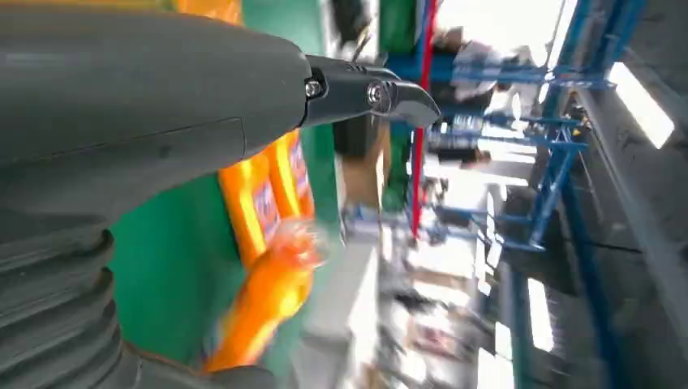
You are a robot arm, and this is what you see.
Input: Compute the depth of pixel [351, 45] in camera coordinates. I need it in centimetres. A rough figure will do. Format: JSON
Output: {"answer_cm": 89}
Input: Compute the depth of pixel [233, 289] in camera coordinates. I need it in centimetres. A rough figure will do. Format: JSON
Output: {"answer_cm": 59}
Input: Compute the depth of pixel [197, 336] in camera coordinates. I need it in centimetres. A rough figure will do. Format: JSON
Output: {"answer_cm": 52}
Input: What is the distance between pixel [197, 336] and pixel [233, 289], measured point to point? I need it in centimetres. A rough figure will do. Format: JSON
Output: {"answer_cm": 10}
